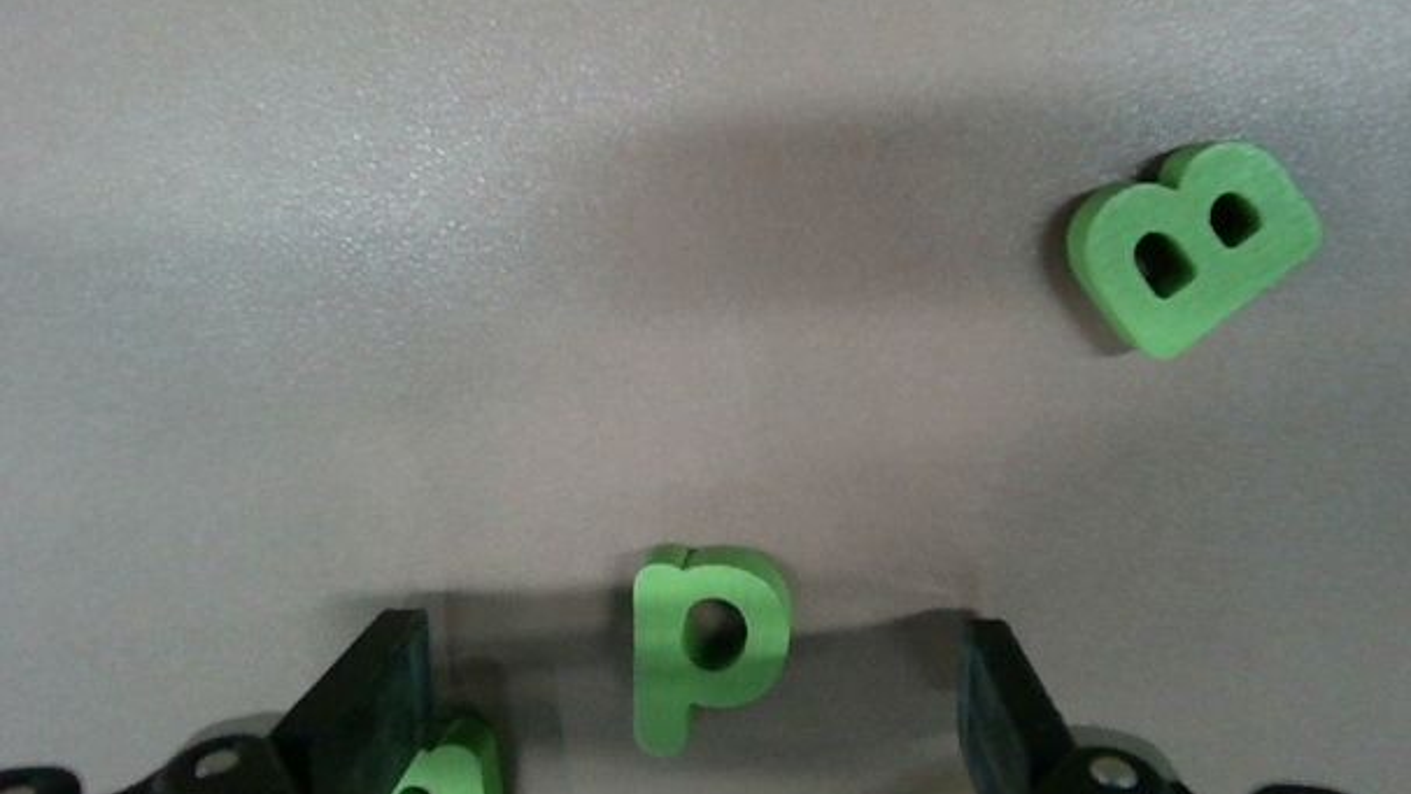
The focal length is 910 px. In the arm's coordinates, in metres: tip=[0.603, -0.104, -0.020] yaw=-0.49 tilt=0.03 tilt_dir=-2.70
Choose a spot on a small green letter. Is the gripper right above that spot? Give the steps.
Small green letter: at (690, 669)
Spot straight below the gripper: (695, 661)
Offset right in the picture ≈ 0.001 m
Offset up in the picture ≈ 0.009 m
Picture right, in the arm's axes = (cos(yaw), sin(yaw)) = (cos(-0.49), sin(-0.49)) = (0.882, -0.471)
Picture up, in the arm's axes = (-sin(yaw), cos(yaw)) = (0.471, 0.882)
Move = offset right × picture right + offset up × picture up = 0.001 × (0.882, -0.471) + 0.009 × (0.471, 0.882) = (0.005, 0.007) m
Target = tip + move = (0.603, -0.104) + (0.005, 0.007) = (0.608, -0.097) m
Length of the move = √(0.005² + 0.007²) = 0.009 m
Lined up (within 0.02 m)? 0.009 < 0.02, so yes
